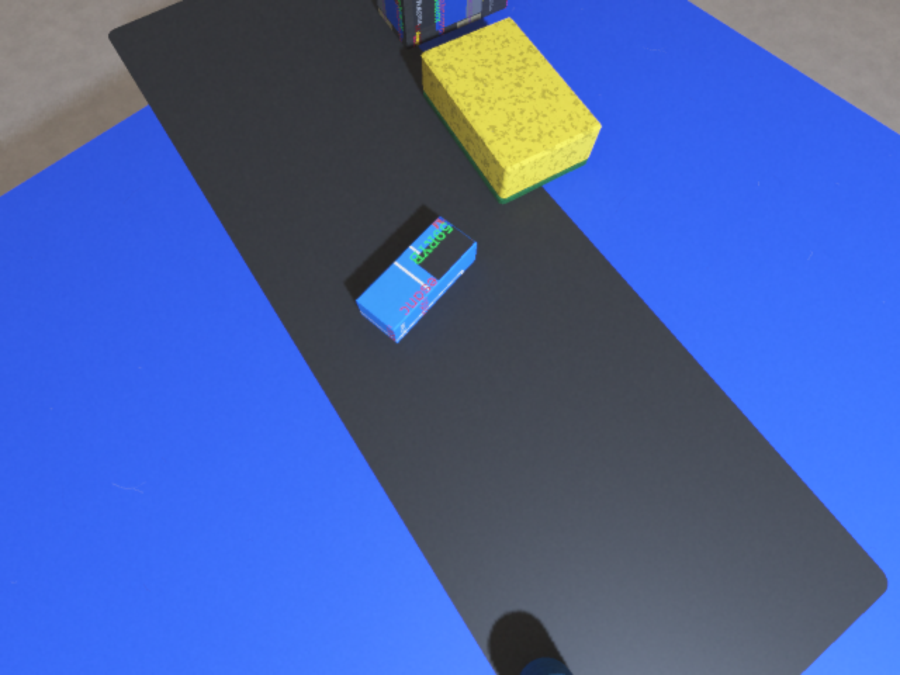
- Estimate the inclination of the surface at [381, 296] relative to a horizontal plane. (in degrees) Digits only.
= 0
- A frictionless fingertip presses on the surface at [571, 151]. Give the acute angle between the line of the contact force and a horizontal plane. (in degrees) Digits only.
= 0
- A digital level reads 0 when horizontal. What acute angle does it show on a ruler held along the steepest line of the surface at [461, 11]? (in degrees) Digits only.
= 90
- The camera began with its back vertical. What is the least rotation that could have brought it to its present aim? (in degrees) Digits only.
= 70
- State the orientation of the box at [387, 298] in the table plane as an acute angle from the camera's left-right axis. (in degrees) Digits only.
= 50
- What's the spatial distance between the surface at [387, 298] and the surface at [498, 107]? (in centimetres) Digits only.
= 14.9
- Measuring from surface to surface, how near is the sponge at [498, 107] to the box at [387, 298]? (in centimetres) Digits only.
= 4.5
